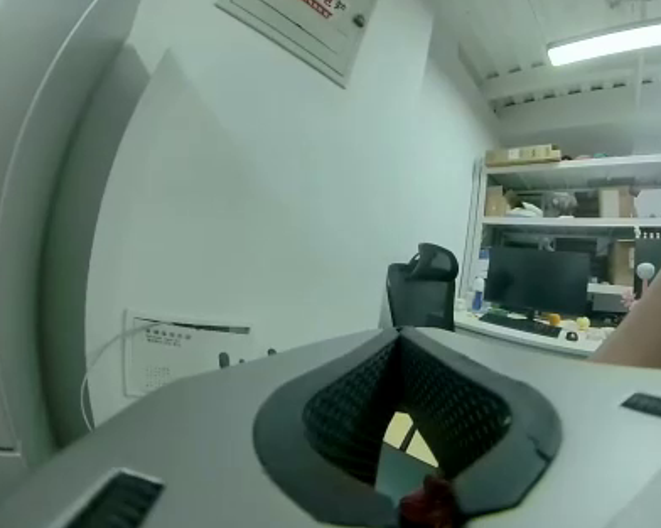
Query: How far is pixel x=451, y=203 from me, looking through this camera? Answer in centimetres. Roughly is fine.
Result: Looks like 155 cm.
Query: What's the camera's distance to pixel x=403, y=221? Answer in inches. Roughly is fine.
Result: Close to 51 in.
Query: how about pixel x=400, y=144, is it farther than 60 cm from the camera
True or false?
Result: True
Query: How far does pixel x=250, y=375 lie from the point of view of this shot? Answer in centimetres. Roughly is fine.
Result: Roughly 9 cm from the viewpoint.
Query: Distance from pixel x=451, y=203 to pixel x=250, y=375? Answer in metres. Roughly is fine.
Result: Estimated: 1.74 m.
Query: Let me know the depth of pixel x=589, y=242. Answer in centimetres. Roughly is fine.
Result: Maybe 139 cm.
